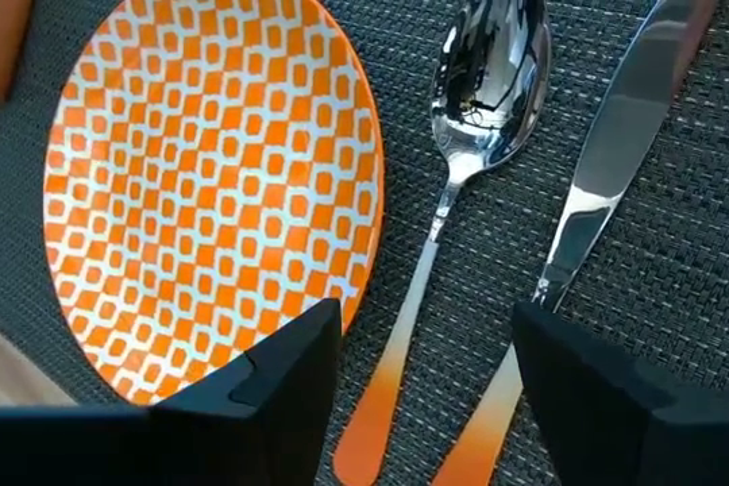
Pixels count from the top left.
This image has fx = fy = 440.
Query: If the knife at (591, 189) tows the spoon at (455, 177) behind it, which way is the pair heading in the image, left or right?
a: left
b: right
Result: b
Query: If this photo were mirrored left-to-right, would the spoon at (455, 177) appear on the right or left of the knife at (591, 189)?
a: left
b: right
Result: b
